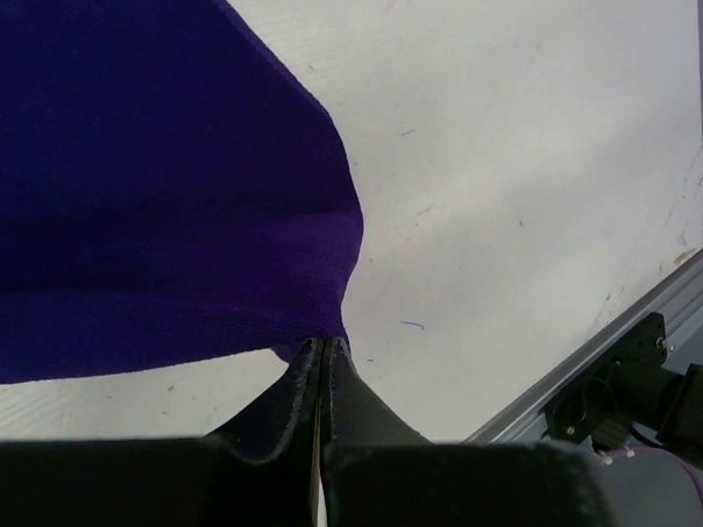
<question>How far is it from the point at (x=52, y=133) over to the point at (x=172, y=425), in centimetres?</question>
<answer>It's about 18 cm.</answer>
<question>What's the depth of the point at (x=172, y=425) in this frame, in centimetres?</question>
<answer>That's 27 cm.</answer>
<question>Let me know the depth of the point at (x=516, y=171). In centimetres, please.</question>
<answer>About 38 cm.</answer>
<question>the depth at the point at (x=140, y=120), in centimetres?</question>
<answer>Somewhere near 24 cm.</answer>
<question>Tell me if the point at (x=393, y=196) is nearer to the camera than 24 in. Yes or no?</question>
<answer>Yes.</answer>
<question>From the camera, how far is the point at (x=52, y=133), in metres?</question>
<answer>The camera is 0.22 m from the point at (x=52, y=133).</answer>
